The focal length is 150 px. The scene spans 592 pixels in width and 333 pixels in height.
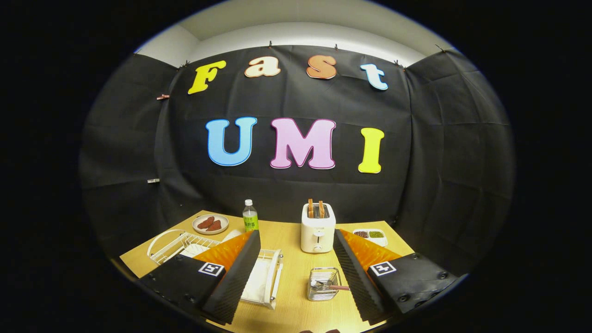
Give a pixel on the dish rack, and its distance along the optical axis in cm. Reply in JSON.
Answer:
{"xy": [185, 245], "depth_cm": 40.8}

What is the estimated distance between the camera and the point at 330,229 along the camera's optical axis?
1.568 ft

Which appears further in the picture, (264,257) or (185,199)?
(185,199)

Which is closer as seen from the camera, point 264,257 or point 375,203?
point 264,257

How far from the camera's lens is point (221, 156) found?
29.84 inches

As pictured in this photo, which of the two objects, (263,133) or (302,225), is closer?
(302,225)

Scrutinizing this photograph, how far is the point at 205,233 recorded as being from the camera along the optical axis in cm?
53.1

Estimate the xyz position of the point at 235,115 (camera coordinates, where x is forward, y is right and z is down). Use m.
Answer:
(0.733, -0.363, -0.363)

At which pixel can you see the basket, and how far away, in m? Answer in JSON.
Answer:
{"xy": [323, 284], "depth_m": 0.316}

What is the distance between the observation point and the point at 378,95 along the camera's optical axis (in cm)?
75.1

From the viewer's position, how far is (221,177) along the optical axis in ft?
2.560

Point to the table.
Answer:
(289, 300)

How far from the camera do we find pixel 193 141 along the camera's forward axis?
74.3 cm

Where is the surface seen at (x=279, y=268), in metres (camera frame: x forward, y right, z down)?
(0.410, -0.072, 0.370)

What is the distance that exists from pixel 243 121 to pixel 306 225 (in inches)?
26.19

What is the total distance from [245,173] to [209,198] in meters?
0.324

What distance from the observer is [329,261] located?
0.455 meters

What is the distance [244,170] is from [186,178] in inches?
17.53

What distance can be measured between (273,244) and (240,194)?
38.6 centimetres

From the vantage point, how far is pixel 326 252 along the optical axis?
20.14 inches
